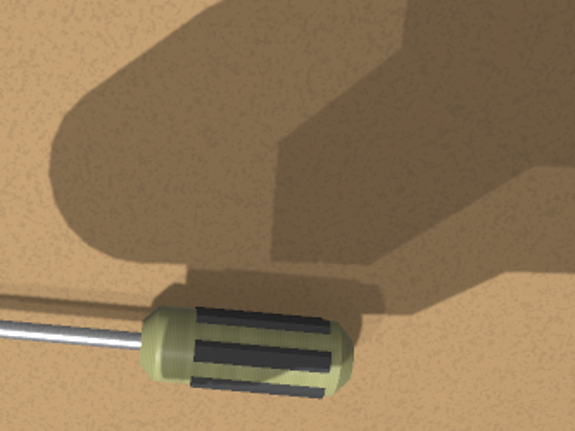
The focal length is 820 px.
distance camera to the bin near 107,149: 5.8in
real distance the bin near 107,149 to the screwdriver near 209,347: 1.6in
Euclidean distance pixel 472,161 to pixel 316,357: 1.8in
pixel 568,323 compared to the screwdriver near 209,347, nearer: the screwdriver near 209,347
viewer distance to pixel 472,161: 6.2in
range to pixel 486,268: 6.5in
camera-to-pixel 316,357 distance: 5.9in
